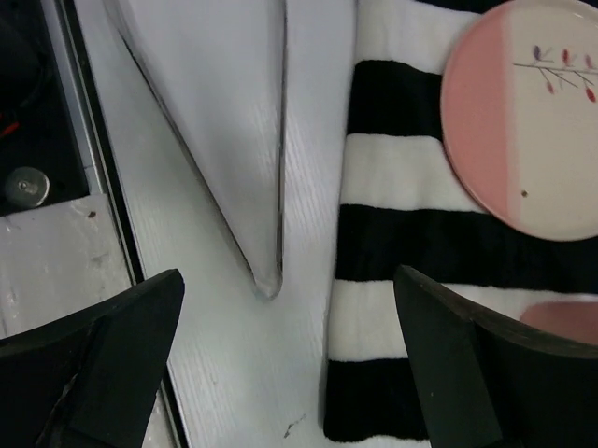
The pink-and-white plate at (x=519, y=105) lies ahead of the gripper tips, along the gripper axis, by 194 mm.
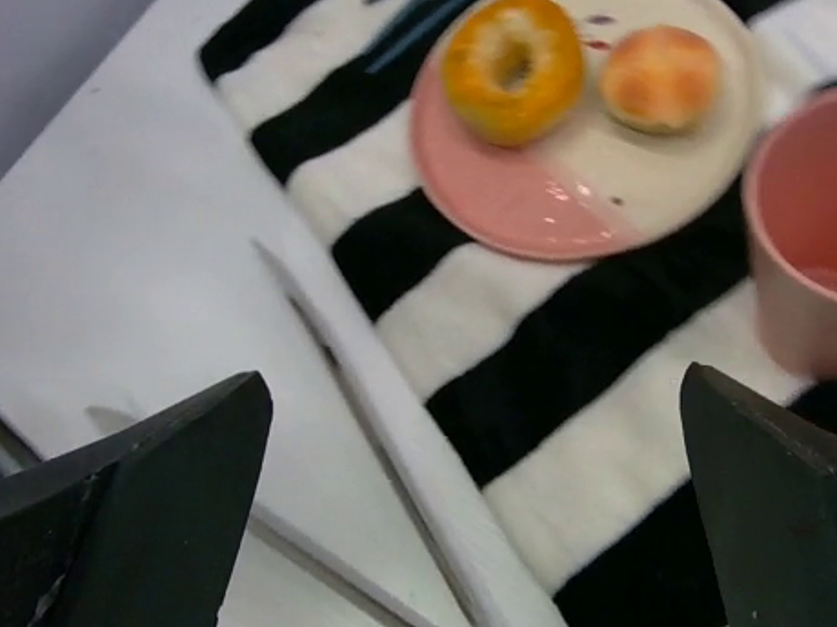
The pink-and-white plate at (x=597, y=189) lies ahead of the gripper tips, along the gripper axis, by 221 mm.
